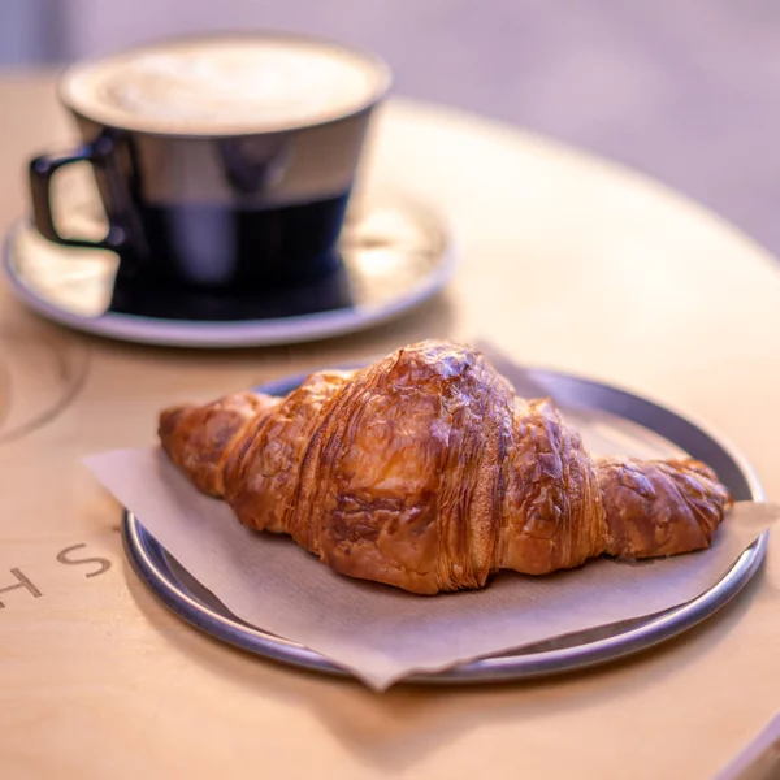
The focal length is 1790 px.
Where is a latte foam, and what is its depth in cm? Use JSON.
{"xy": [225, 85], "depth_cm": 64.7}
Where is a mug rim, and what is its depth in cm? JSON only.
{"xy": [246, 126], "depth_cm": 60.2}
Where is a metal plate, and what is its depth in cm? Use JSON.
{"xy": [545, 653], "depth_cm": 44.2}
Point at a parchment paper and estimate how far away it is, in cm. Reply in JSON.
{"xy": [394, 614], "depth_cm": 46.0}
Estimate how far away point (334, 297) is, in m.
0.628
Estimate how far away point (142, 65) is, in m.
0.669
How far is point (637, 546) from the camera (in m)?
0.477
